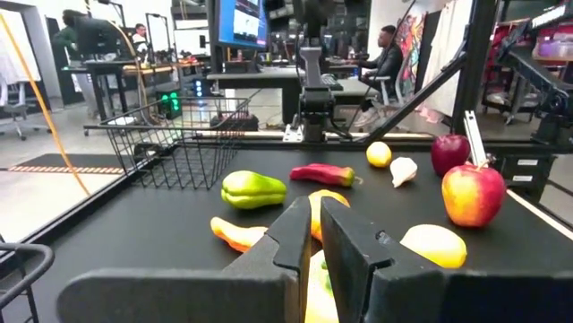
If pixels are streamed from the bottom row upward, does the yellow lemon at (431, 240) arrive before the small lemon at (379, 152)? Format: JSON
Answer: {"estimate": "yes"}
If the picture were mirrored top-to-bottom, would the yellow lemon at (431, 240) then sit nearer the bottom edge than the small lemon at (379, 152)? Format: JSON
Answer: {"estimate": "no"}
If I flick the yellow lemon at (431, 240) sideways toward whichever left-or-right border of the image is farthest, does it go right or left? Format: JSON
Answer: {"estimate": "left"}
